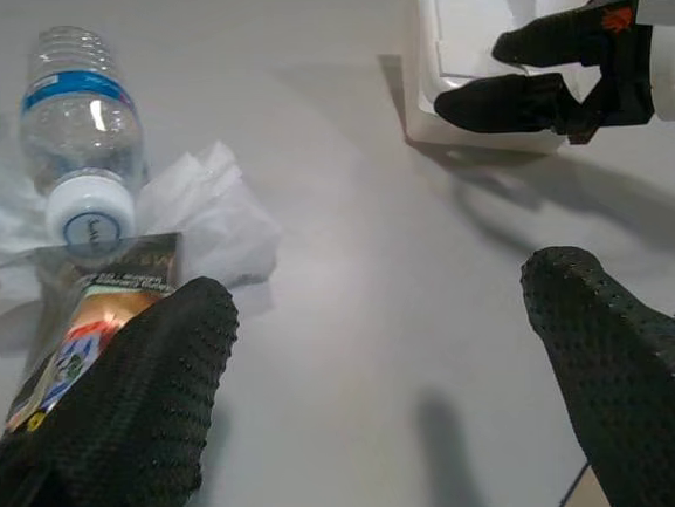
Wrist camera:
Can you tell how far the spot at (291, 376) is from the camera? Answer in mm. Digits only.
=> 171
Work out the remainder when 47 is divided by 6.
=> 5
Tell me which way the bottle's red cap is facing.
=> The cap is white, not red; it faces the camera.
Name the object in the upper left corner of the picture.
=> A clear plastic bottle
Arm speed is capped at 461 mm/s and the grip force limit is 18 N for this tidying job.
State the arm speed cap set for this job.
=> The arm speed is capped at 461 mm/s.
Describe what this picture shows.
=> Black textured gripper fingers reach over a pale table holding a plastic bottle, crumpled white tissue and a shiny printed packet, while another black gripper is at a white container.
